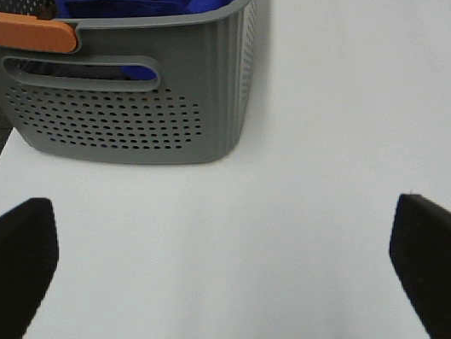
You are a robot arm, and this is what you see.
The photo places the grey perforated basket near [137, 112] at a depth of 0.356 m.
The photo places the orange handle at a depth of 0.283 m.
Measured against the claw, the grey perforated basket lies left.
Depth aside, aligning with the orange handle needs a move of 0.138 m to the left and 0.025 m up.
